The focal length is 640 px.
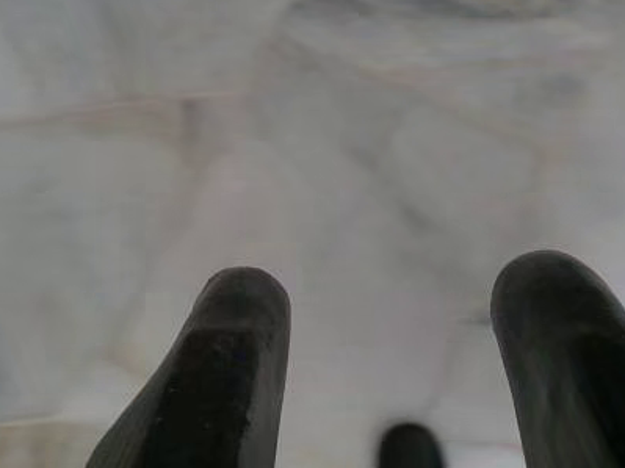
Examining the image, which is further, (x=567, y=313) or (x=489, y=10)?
(x=489, y=10)

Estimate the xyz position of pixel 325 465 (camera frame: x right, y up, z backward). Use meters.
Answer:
(0.013, -0.228, -0.608)

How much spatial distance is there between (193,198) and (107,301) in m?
0.138

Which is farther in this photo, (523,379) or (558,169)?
(558,169)

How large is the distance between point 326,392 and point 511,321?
543 mm

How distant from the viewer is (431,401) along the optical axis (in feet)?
2.007

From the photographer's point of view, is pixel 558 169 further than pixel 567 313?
Yes

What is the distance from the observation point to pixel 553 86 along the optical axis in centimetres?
65.7

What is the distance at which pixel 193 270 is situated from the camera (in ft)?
2.142

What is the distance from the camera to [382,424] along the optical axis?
0.611 meters

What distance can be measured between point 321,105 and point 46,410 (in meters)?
0.417

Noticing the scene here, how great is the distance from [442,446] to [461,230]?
216 millimetres

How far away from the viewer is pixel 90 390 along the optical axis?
642 millimetres

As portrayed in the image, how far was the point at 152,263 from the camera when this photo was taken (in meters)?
0.661

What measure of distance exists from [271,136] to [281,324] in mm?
580

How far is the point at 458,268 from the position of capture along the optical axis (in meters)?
0.633

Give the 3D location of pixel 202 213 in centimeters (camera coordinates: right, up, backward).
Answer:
(-11.1, 1.9, -66.2)

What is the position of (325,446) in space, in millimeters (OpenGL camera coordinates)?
(13, -210, -611)

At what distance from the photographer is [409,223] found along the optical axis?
64.2 cm

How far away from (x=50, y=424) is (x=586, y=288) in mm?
654

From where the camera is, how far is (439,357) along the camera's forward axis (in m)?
0.619
